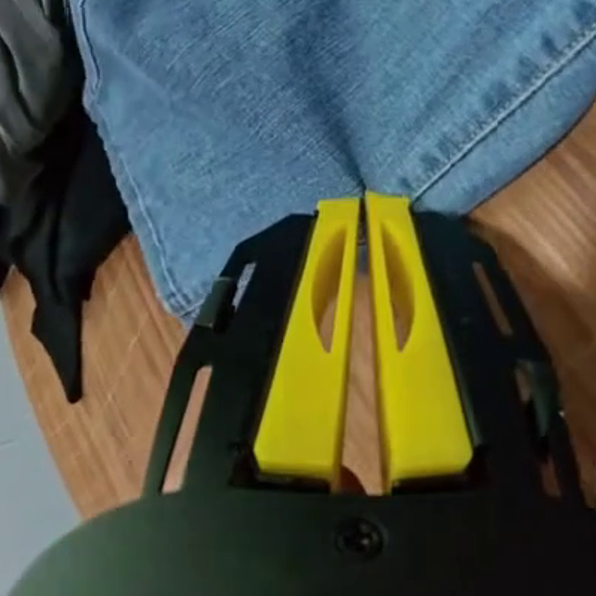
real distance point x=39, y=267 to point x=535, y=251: 471 mm
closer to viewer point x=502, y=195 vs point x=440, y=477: Point x=440, y=477
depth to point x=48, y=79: 250 mm
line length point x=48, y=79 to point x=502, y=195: 304 mm
